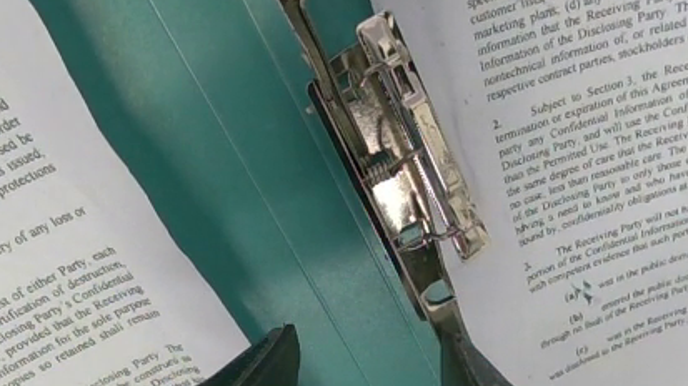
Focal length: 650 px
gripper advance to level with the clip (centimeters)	6
